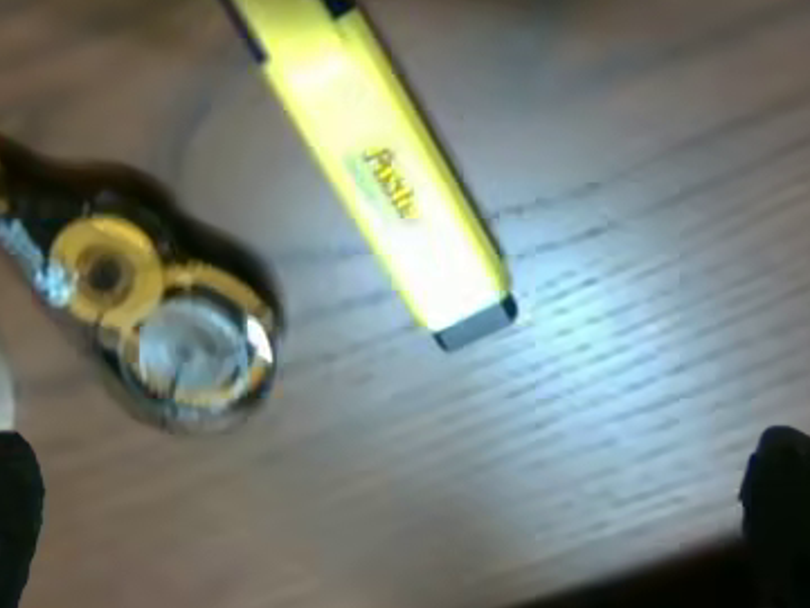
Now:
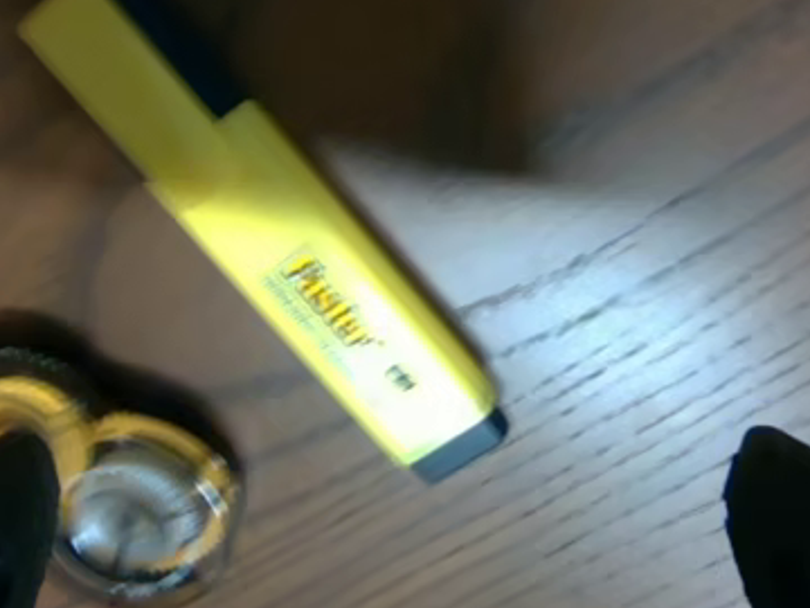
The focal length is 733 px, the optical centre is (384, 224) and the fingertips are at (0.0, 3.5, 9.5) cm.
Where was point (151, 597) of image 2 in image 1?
[197, 422]
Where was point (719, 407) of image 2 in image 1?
[681, 323]
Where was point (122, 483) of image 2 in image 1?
[189, 319]
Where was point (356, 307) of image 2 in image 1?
[415, 193]
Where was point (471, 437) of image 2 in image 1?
[486, 318]
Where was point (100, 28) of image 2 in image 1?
out of view
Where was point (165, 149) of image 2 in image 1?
[286, 39]
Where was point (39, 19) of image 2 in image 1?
out of view
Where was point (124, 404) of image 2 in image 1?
[197, 254]
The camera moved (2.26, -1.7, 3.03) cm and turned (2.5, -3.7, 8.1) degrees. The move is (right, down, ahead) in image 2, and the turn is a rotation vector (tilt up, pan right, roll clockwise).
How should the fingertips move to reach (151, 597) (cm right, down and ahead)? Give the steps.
Match in image 1: (197, 422)
Lens distortion: small
Without the rotation = (197, 422) rotated by (-2.5, 3.7, -8.1) degrees = (276, 475)
Parallax in x = 276 - 151 = 125 px
Pixels from centre = 276 - 384 = -108 px
Depth = (focal length * move right - pixels from centre * move ahead) / parallax = (733 * 2.26 - (-108) * 3.03) / 125 = (1656.58 - (-327.24)) / 125 = 1983.82 / 125 = 15.9 cm
Right of the camera = (x - centre x) * depth / focal length = (151 - 384) * 15.9 / 733 = -5.1 cm
Down from the camera = (y - centre y) * depth / focal length = (597 - 224) * 15.9 / 733 = 8.1 cm
From the fingertips = (right, down, depth) - fingertips = (-5.1, 8.1, 15.9) - (0.0, 3.5, 9.5) = (-5.1, 4.6, 6.4) cm
Between the fingers? no
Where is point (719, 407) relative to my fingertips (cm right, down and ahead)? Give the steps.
Match in image 1: (681, 323)
Lens distortion: small
Without the rotation = (681, 323) rotated by (-2.5, 3.7, -8.1) degrees = (753, 311)
Parallax in y = 311 - 407 = -96 px
Pixels from centre = 311 - 224 = 87 px
Depth = (focal length * move down - pixels from centre * move ahead) / parallax = (733 * (-1.7) - 87 * 3.03) / (-96) = (-1246.1 - 263.61) / (-96) = -1509.71 / (-96) = 15.7 cm
Right of the camera = (x - centre x) * depth / focal length = (719 - 384) * 15.7 / 733 = 7.2 cm
Down from the camera = (y - centre y) * depth / focal length = (407 - 224) * 15.7 / 733 = 3.9 cm
From the fingertips = (right, down, depth) - fingertips = (7.2, 3.9, 15.7) - (0.0, 3.5, 9.5) = (7.2, 0.4, 6.2) cm
Between the fingers? no
